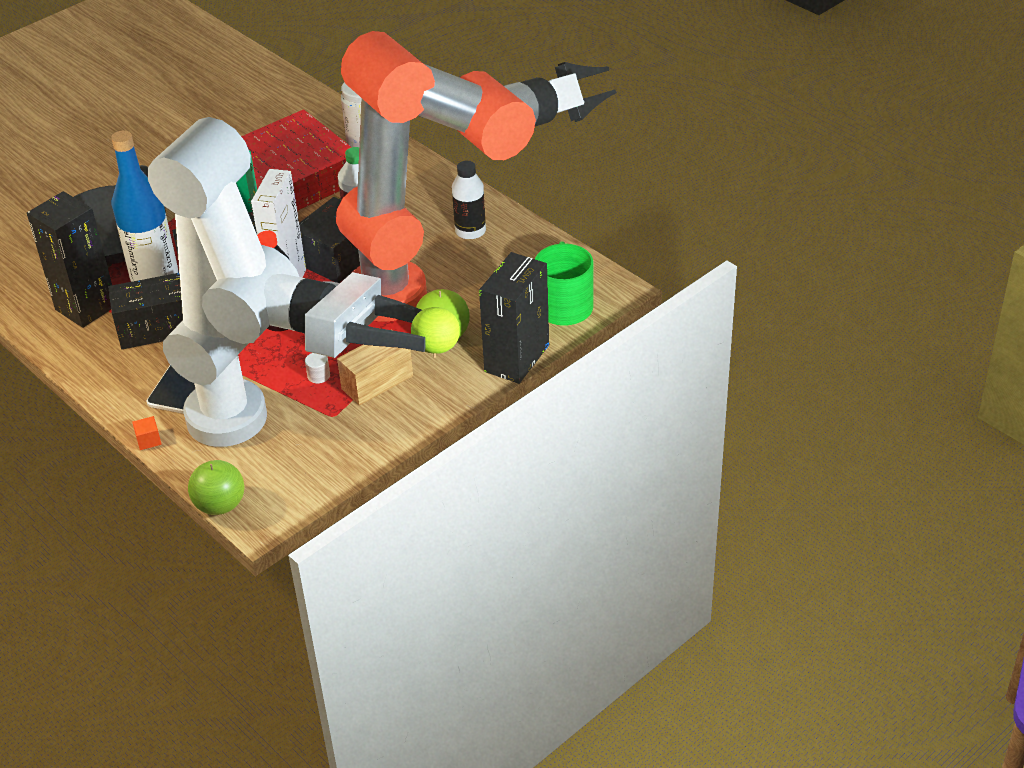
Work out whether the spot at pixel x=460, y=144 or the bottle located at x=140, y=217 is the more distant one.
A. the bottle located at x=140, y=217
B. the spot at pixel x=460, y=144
B.
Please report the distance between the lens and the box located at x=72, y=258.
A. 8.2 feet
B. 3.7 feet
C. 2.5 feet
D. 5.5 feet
A.
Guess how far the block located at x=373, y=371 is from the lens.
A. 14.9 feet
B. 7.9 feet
B.
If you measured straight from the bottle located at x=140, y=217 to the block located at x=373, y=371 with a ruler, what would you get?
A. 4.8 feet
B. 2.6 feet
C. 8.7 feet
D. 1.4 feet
D.
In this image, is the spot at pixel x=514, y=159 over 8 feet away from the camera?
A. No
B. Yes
B.
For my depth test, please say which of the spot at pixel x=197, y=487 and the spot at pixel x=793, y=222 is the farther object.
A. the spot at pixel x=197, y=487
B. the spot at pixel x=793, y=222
B.
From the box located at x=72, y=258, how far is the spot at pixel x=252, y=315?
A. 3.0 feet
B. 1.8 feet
B.
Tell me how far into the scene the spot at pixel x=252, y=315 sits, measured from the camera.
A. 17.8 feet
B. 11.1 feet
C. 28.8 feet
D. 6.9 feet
D.
